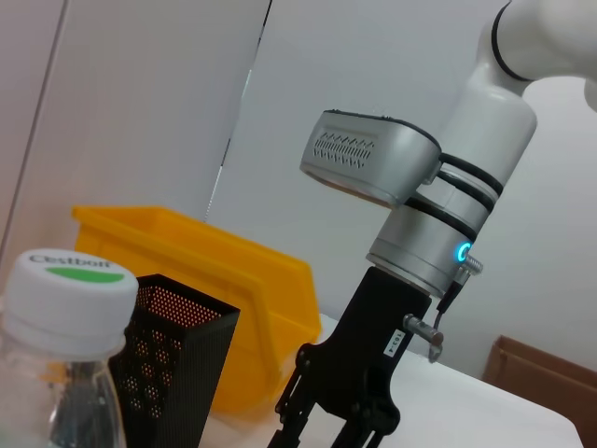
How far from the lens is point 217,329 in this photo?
36.0cm

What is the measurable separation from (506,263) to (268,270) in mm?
2299

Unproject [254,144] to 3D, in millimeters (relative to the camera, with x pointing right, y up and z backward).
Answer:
(-61, 130, -896)

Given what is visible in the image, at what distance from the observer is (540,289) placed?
2599mm

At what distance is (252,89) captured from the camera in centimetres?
89.0

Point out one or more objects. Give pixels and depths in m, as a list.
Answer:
- bin (233, 279): 0.443 m
- bottle cap (70, 279): 0.141 m
- pen holder (178, 373): 0.330 m

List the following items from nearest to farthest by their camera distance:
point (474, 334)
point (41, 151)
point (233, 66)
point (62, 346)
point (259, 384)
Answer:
point (62, 346)
point (259, 384)
point (41, 151)
point (233, 66)
point (474, 334)

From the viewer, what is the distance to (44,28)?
0.504 metres

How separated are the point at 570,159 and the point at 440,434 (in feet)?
7.462

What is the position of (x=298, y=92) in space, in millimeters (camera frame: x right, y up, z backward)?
(10, 205, -871)

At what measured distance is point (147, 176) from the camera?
0.723m

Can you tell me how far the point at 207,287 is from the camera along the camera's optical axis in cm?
45.6

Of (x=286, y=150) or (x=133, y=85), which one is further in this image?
(x=286, y=150)

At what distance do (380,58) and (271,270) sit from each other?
42.4 cm

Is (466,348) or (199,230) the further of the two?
(466,348)

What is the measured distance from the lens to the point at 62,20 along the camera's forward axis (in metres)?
0.519

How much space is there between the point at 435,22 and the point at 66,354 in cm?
78.8

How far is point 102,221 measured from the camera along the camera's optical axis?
47.6 cm
